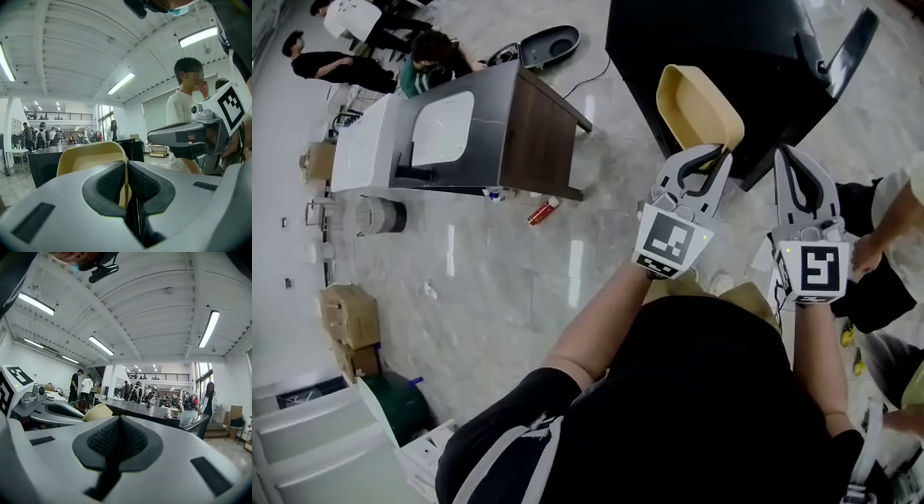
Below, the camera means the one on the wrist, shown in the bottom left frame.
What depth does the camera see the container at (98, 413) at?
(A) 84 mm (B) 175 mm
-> B
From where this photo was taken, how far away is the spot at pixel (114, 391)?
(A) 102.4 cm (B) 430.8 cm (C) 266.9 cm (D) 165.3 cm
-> B
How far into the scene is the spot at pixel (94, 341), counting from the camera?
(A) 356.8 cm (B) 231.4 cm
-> B
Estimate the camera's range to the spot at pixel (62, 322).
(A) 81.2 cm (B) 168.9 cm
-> B
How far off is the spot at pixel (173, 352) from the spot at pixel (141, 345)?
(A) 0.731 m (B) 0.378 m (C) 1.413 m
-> C
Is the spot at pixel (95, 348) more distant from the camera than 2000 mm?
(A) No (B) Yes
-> B
